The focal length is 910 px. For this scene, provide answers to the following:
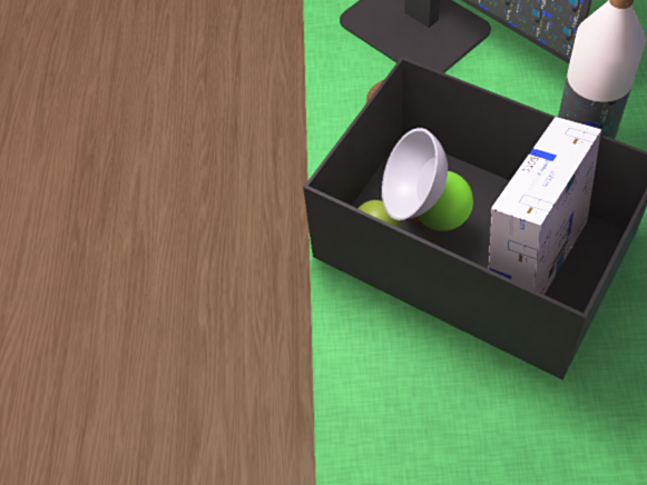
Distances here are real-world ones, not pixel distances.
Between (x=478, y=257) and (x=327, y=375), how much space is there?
27.3 cm

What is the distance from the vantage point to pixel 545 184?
1.098 metres

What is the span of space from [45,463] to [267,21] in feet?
4.757

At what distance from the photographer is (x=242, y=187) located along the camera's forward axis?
2.436m

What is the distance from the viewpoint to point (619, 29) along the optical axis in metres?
1.134

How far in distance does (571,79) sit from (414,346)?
421 mm

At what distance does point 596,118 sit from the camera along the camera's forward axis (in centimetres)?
125.0

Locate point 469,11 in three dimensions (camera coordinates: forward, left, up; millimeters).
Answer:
(1533, -249, 394)

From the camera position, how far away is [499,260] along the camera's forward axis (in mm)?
1127

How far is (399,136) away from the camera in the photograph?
139.6 centimetres

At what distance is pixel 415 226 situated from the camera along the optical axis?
1312 millimetres

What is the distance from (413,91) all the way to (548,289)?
1.114 ft

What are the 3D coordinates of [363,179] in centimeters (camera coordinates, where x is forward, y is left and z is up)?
(133.5, -5.9, 9.3)

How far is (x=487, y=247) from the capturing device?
1.285m

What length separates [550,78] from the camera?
145.3 centimetres

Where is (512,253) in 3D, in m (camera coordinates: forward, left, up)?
(1.105, -0.230, -0.013)

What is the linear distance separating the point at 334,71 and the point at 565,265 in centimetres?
50.1
